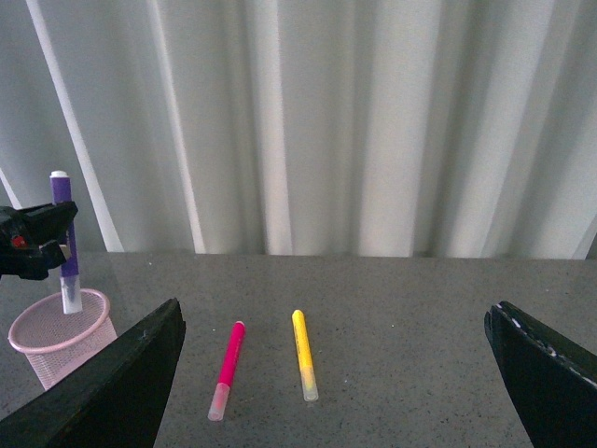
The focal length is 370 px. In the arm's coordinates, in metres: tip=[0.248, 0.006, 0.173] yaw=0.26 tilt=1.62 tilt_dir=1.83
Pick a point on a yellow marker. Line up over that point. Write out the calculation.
Yellow marker: at (305, 355)
Going straight down, the gripper lands: below the image
Error right in the image ≈ -0.009 m
Error up in the image ≈ 0.246 m
Image right, in the arm's axes = (cos(yaw), sin(yaw)) = (cos(0.26), sin(0.26)) = (0.966, 0.257)
Image up, in the arm's axes = (-sin(yaw), cos(yaw)) = (-0.257, 0.966)
Move = error right * image right + error up * image up = -0.009 * (0.966, 0.257) + 0.246 * (-0.257, 0.966) = (-0.072, 0.235) m
New position = tip + move = (0.248, 0.006) + (-0.072, 0.235) = (0.176, 0.241) m
Distance to move = sqrt((-0.072)^2 + 0.235^2) = 0.246 m
Lined up before moving (within 0.02 m)? 0.246 >= 0.02, so no
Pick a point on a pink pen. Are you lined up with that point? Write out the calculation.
Pink pen: at (226, 369)
Going straight down, the gripper lands: below the image
Error right in the image ≈ -0.100 m
Error up in the image ≈ 0.226 m
Image right, in the arm's axes = (cos(yaw), sin(yaw)) = (cos(0.26), sin(0.26)) = (0.966, 0.257)
Image up, in the arm's axes = (-sin(yaw), cos(yaw)) = (-0.257, 0.966)
Move = error right * image right + error up * image up = -0.100 * (0.966, 0.257) + 0.226 * (-0.257, 0.966) = (-0.155, 0.193) m
New position = tip + move = (0.248, 0.006) + (-0.155, 0.193) = (0.093, 0.199) m
Distance to move = sqrt((-0.155)^2 + 0.193^2) = 0.248 m
Lined up (within 0.02 m)? 0.248 >= 0.02, so no
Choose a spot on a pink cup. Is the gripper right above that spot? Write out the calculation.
Pink cup: at (51, 358)
Going straight down, the gripper lands: below the image
Error right in the image ≈ -0.235 m
Error up in the image ≈ 0.160 m
Image right, in the arm's axes = (cos(yaw), sin(yaw)) = (cos(0.26), sin(0.26)) = (0.966, 0.257)
Image up, in the arm's axes = (-sin(yaw), cos(yaw)) = (-0.257, 0.966)
Move = error right * image right + error up * image up = -0.235 * (0.966, 0.257) + 0.160 * (-0.257, 0.966) = (-0.268, 0.094) m
New position = tip + move = (0.248, 0.006) + (-0.268, 0.094) = (-0.020, 0.100) m
Distance to move = sqrt((-0.268)^2 + 0.094^2) = 0.284 m
Lined up (within 0.02 m)? 0.284 >= 0.02, so no
